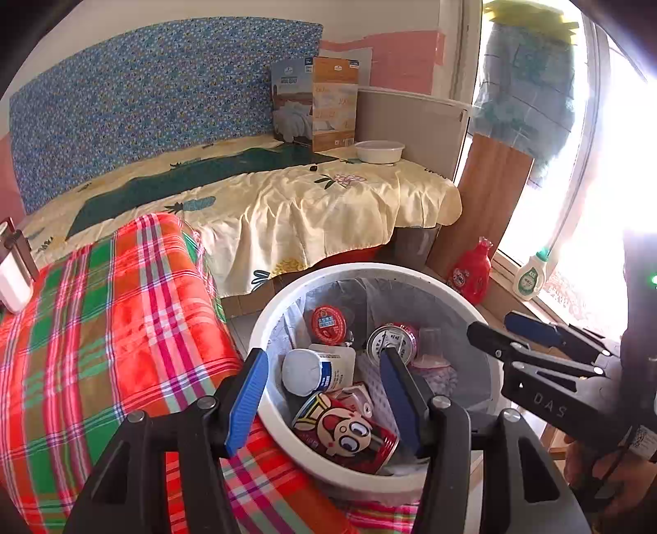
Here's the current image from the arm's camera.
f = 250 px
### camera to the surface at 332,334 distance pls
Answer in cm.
27.9 cm.

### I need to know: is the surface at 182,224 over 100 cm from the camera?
Nope.

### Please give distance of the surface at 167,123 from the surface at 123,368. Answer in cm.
138.3 cm.

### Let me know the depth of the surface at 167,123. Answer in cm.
92.8 cm.

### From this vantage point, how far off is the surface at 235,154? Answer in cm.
104.2 cm.

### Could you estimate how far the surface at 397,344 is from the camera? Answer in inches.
9.5 in.

